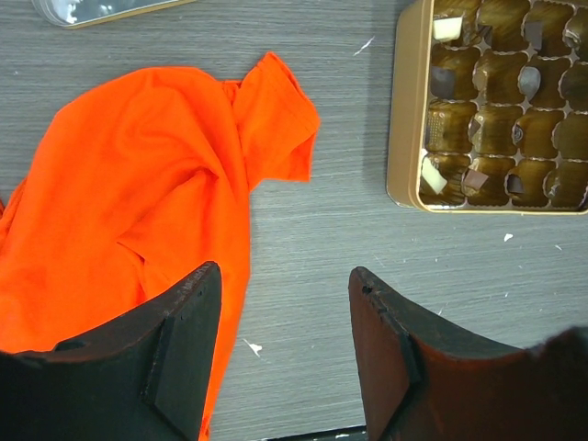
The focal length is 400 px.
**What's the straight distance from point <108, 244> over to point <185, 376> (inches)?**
10.1 in.

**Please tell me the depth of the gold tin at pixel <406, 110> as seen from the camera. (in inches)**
13.2 in.

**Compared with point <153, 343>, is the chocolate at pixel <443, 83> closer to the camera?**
No.

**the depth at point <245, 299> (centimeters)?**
36.6 cm.

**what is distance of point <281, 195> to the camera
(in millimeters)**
357 mm.

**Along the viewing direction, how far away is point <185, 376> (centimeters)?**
9.6 cm.

